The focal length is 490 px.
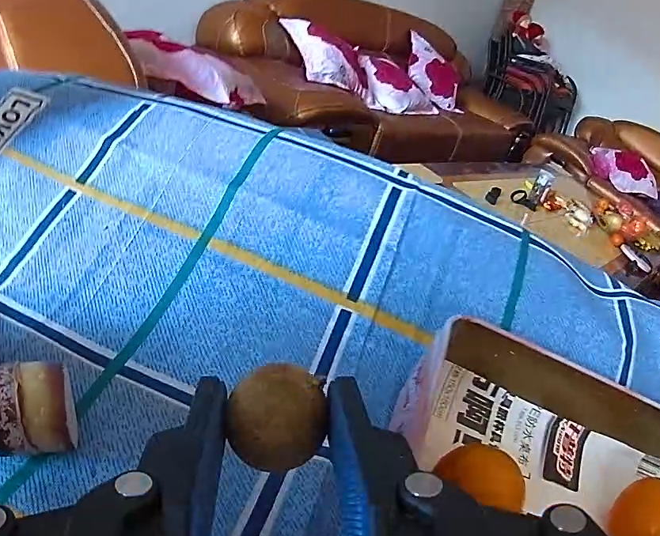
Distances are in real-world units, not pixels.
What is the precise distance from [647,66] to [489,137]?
1.911 m

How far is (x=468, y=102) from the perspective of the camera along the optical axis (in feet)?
10.113

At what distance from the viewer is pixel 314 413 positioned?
0.113 metres

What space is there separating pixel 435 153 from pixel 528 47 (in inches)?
73.01

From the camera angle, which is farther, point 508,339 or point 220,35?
point 220,35

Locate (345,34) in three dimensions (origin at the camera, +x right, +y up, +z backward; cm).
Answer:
(11.0, 127.1, -244.0)

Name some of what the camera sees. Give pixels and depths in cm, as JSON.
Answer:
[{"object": "small brown fruit", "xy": [277, 415], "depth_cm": 10.9}]

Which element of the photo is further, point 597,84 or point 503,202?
point 597,84

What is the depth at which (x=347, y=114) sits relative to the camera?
191.5 centimetres

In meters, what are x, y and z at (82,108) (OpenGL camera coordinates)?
(-0.149, 0.098, -0.258)

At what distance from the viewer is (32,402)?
0.127 meters

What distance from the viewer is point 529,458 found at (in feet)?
0.661

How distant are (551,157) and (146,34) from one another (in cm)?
258.2

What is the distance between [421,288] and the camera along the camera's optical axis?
242mm

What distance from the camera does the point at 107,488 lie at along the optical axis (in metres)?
0.070

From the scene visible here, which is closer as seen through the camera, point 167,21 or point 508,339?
point 508,339

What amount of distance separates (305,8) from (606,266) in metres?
1.907

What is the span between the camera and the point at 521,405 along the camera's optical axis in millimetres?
216
